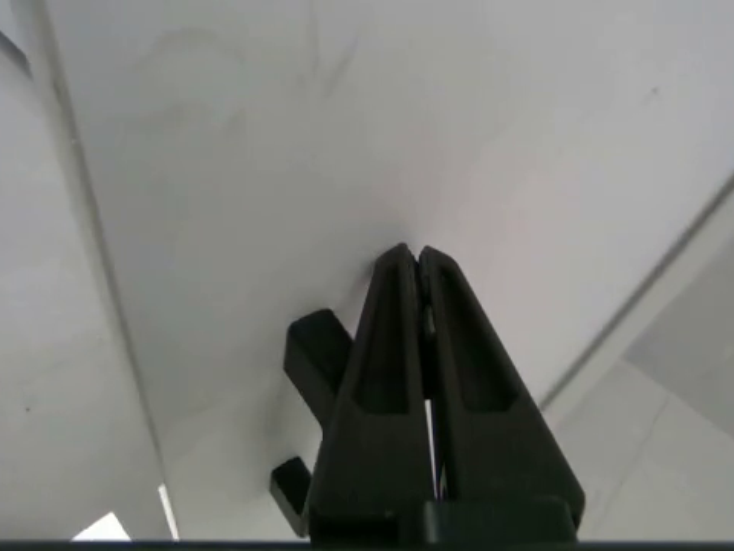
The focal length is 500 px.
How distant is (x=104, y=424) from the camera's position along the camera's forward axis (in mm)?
767

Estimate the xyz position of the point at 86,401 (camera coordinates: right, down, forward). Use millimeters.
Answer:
(-447, 202, 786)

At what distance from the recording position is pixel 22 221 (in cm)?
99.0

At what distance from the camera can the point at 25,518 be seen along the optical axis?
675mm

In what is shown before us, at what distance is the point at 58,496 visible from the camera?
69.1 centimetres

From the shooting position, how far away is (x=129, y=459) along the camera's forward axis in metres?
0.73

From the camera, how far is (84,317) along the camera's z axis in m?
0.89

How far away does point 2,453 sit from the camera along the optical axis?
0.71 meters

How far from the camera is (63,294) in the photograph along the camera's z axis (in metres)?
0.92

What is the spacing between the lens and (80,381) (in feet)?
2.65
